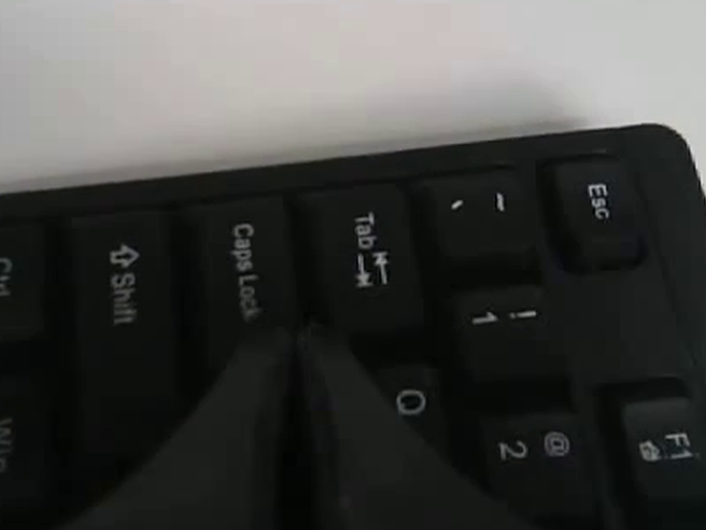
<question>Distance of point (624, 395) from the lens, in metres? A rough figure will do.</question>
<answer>0.13 metres, roughly.</answer>
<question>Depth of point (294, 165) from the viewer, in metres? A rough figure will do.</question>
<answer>That's 0.14 metres.</answer>
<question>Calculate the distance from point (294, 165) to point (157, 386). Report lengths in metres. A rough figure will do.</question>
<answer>Estimated: 0.04 metres.</answer>
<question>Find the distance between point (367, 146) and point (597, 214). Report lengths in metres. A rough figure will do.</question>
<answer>About 0.04 metres, straight-line.</answer>
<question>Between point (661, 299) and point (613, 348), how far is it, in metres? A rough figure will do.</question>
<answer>Approximately 0.01 metres.</answer>
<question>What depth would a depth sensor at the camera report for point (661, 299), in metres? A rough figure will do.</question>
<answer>It's 0.14 metres away.</answer>
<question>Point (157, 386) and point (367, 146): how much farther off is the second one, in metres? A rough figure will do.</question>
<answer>Roughly 0.03 metres.</answer>
